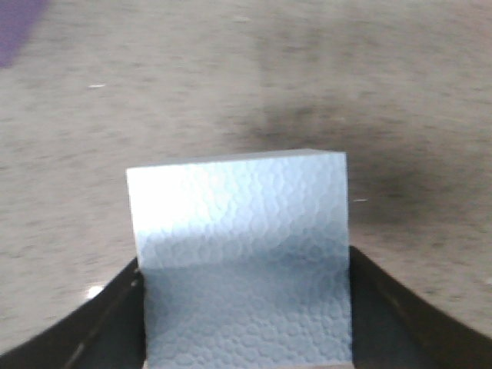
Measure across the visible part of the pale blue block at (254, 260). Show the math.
Real size ≈ 5.6 cm
Edges: (141, 269), (347, 254)
Size in pixels = √((347 − 141)² + (269 − 254)²) = 207 px
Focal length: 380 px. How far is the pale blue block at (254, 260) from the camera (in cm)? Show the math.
Distance from the camera = focal length × real size ÷ size in pixels = 380 × 5.6 ÷ 207 = 10.3 cm
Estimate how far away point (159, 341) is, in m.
0.11
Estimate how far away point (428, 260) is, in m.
0.22
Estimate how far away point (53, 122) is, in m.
0.24
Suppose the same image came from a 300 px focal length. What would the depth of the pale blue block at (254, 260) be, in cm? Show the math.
Distance from the camera = focal length × real size ÷ size in pixels = 300 × 5.6 ÷ 207 = 8.1 cm
